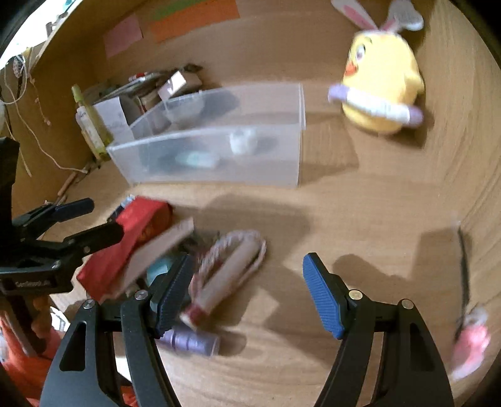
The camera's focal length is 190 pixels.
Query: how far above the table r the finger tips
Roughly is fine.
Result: about 1 in
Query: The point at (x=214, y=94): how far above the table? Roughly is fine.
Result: about 3 in
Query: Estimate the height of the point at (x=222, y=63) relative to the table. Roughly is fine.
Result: about 4 in
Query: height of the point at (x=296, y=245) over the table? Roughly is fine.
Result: about 0 in
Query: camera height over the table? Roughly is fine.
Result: about 6 in
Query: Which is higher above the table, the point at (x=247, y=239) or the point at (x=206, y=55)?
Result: the point at (x=206, y=55)
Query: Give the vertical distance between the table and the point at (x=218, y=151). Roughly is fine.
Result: about 2 in
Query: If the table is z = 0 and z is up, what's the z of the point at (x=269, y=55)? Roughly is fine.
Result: about 4 in
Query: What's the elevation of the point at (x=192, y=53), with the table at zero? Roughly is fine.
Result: about 6 in
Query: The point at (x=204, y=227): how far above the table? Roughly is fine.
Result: about 0 in
